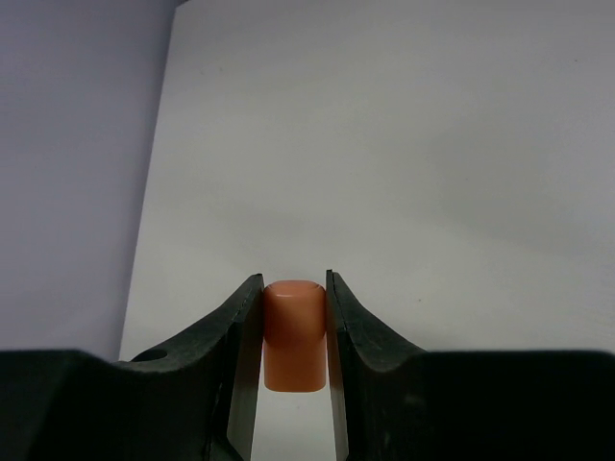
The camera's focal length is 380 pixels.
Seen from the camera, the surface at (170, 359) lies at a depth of 0.071 meters.
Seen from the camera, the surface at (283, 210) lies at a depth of 0.403 meters.
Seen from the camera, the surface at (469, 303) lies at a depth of 0.266 meters.
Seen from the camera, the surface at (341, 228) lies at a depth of 0.349 meters.
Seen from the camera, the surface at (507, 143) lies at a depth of 0.258 meters.
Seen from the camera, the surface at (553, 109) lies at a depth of 0.241 meters.
